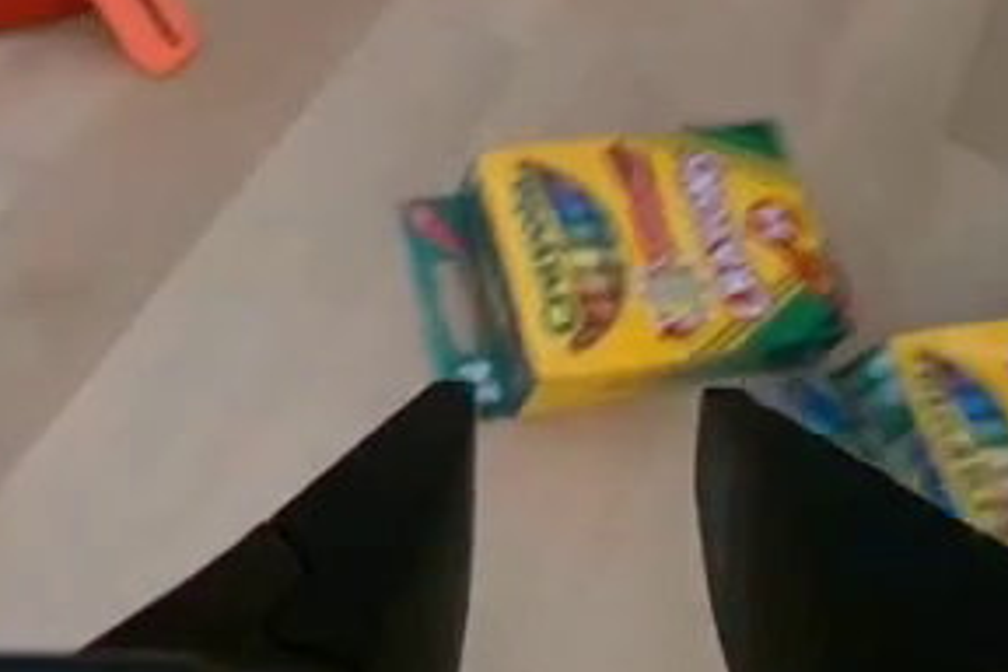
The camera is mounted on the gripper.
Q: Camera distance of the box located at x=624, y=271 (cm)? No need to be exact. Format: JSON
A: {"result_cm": 31}
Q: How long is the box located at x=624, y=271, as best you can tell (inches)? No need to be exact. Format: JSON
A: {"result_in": 5}
